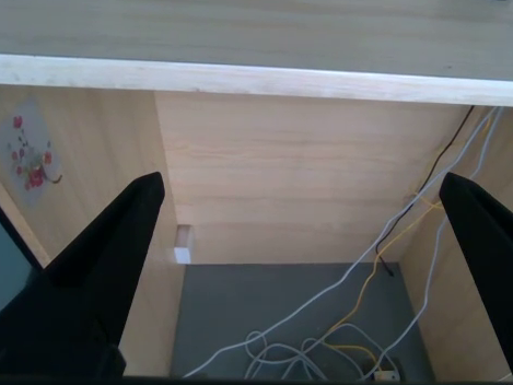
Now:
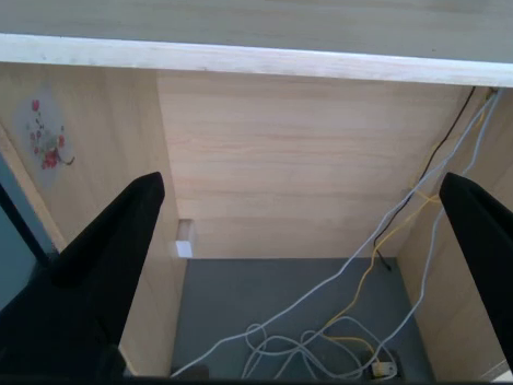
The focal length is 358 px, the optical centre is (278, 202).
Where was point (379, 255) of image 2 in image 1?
[381, 261]
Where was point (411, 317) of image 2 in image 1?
[415, 325]
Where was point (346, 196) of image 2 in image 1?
[347, 201]
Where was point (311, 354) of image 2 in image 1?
[312, 363]
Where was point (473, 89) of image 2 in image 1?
hidden
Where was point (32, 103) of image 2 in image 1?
[13, 120]
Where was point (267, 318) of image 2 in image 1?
[267, 326]
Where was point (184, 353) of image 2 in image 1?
[183, 363]
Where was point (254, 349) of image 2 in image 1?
[254, 358]
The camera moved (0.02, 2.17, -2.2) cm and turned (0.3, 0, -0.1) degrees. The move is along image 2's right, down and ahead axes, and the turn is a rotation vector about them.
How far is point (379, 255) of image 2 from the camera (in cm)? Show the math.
In image 1: (381, 261)
Lens distortion: small
With the camera's turn undone = (381, 261) rotated by (-0.3, 0, 0.1) degrees = (381, 263)
Parallax in y = 263 - 255 = 8 px, too small to triangulate
Depth ≈ 125.3 cm
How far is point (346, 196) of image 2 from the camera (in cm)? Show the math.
In image 1: (347, 201)
Lens distortion: small
With the camera's turn undone = (347, 201) rotated by (-0.3, 0, 0.1) degrees = (347, 203)
Parallax in y = 203 - 196 = 7 px, too small to triangulate
Depth ≈ 104.5 cm
